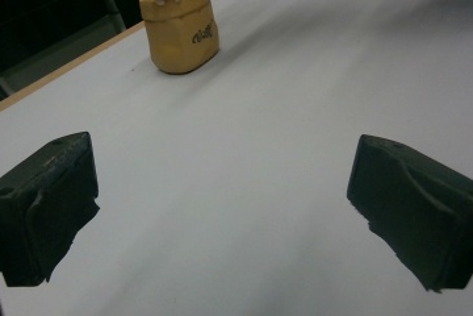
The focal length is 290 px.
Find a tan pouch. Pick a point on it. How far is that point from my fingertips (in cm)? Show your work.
Where the fingertips would meet: at (227, 163), depth ≈ 11.2 cm
Tan pouch: at (181, 34), depth ≈ 29.5 cm
Forward = object depth − fingertip depth = 29.5 − 11.2 = 18.3 cm
Right of the fingertips ≈ -3.1 cm
Down from the fingertips ≈ -12.9 cm
Straight-line distance = √(forward² + right² + down²) = √(18.3² + (-3.1)² + (-12.9)²) = 22.6 cm
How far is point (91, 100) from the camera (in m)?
0.33
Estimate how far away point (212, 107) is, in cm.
26.3
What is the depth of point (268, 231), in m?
0.16
